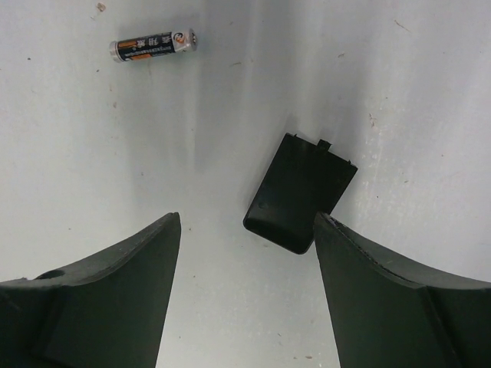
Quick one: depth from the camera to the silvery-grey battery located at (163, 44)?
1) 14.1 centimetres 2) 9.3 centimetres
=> 1)
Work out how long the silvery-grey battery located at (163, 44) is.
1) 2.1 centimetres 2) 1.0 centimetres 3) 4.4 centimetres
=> 3)
